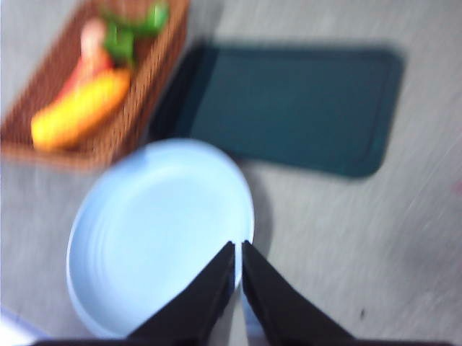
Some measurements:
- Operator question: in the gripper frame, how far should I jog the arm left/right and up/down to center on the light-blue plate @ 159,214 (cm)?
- 8.3 cm to the left and 9.7 cm down
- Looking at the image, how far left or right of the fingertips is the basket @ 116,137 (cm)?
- 12.4 cm to the left
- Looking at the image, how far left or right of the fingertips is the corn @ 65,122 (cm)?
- 20.6 cm to the left
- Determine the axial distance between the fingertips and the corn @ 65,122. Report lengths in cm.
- 28.5 cm
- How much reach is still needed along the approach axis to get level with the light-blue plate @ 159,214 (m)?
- 0.206 m
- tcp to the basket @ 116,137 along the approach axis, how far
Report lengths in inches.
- 8.7 in
